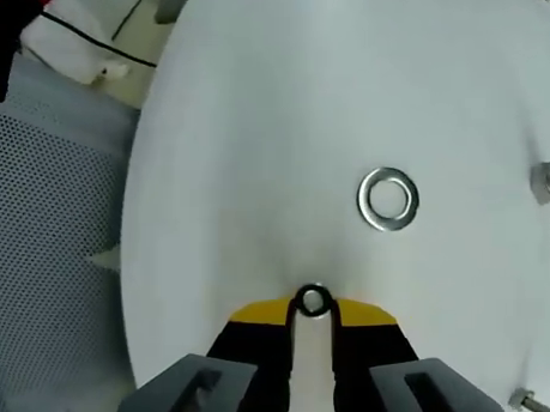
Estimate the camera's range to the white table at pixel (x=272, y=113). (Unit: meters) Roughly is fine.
0.15 m
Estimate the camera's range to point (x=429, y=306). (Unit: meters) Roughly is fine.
0.11 m
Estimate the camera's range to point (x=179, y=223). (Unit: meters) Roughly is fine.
0.14 m
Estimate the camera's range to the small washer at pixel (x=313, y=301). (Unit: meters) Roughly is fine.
0.12 m
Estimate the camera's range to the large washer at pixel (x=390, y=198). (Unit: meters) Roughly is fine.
0.12 m
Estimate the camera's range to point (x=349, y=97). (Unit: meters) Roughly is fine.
0.14 m
